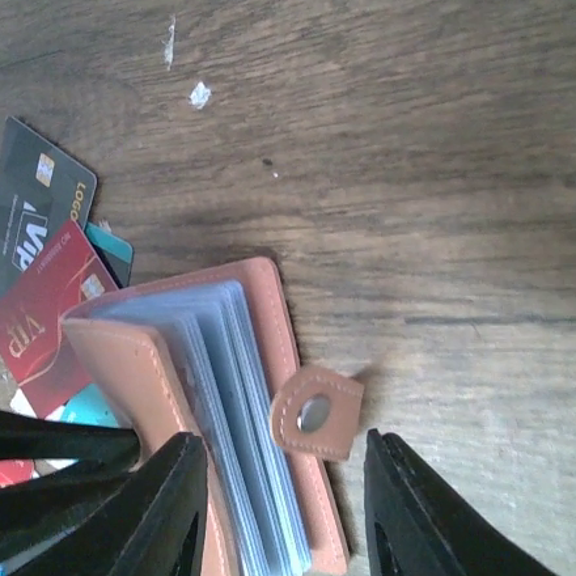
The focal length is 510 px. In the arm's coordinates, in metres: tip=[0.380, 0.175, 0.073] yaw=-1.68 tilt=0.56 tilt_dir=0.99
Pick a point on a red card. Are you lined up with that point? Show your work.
Red card: at (66, 275)
Where the gripper would land: (387, 366)
Error right in the image ≈ -0.129 m
Error up in the image ≈ 0.016 m
Image right, in the arm's axes = (cos(yaw), sin(yaw)) = (cos(-1.68), sin(-1.68)) = (-0.109, -0.994)
Image up, in the arm's axes = (-sin(yaw), cos(yaw)) = (0.994, -0.109)
Move = error right × image right + error up × image up = -0.129 × (-0.109, -0.994) + 0.016 × (0.994, -0.109) = (0.030, 0.126) m
Target = tip + move = (0.380, 0.175) + (0.030, 0.126) = (0.410, 0.301) m
Distance to move = √(0.030² + 0.126²) = 0.130 m
Lined up (within 0.02 m)? 0.130 ≥ 0.02, so no
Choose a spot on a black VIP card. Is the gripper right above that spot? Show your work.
Black VIP card: at (42, 187)
Where the gripper would land: (387, 366)
Error right in the image ≈ -0.139 m
Error up in the image ≈ 0.050 m
Image right, in the arm's axes = (cos(yaw), sin(yaw)) = (cos(-1.68), sin(-1.68)) = (-0.109, -0.994)
Image up, in the arm's axes = (-sin(yaw), cos(yaw)) = (0.994, -0.109)
Move = error right × image right + error up × image up = -0.139 × (-0.109, -0.994) + 0.050 × (0.994, -0.109) = (0.065, 0.133) m
Target = tip + move = (0.380, 0.175) + (0.065, 0.133) = (0.445, 0.308) m
Distance to move = √(0.065² + 0.133²) = 0.148 m
Lined up (within 0.02 m)? 0.148 ≥ 0.02, so no
